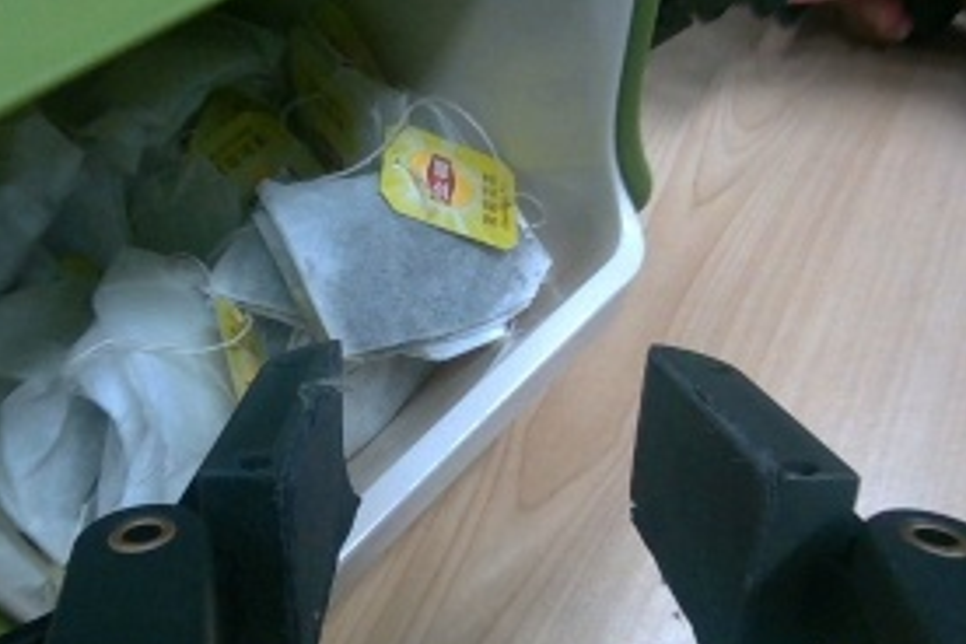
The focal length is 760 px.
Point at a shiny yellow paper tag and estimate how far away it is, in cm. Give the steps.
Location: (446, 183)
Opposite edges: (383, 161), (511, 208)
Apparent size = √((511 − 383)² + (208 − 161)²) = 136 px
Physical size ≈ 3.0 cm
Distance = focal length × physical size ÷ apparent size = 760 × 3.0 ÷ 136 = 16.8 cm
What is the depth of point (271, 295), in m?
0.15
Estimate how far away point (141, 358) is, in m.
0.12
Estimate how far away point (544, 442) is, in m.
0.21
